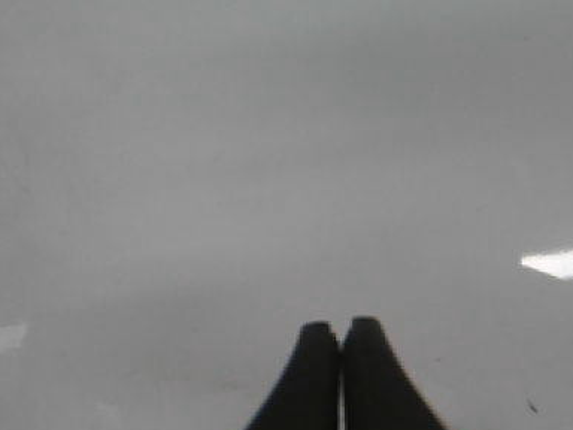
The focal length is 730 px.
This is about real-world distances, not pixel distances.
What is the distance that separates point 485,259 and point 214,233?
0.079m

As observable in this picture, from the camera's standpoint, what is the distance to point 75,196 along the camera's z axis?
22.9cm

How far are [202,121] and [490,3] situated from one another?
0.294 ft

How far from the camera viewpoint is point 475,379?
201mm

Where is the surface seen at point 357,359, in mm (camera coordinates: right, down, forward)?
(10, 19, 99)

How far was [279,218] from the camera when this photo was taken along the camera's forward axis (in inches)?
8.40

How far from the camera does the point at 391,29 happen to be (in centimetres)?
20.3

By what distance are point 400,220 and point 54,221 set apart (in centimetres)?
10.6

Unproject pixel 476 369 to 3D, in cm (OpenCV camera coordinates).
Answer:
(5.2, 4.2, 20.0)

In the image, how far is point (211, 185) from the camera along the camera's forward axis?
21.8 cm

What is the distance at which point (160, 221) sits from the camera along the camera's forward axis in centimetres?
22.3

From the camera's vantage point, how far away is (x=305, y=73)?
0.210 metres

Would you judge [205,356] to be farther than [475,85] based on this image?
Yes

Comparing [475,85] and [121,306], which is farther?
[121,306]

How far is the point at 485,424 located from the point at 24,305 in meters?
0.142

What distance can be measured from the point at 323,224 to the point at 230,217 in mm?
28

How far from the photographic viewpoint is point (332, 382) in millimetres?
94

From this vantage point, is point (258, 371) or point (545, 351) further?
point (258, 371)

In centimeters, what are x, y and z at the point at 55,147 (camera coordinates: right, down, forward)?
(-7.1, -2.1, 23.0)

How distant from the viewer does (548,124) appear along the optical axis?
0.634ft

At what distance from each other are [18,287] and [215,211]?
68mm
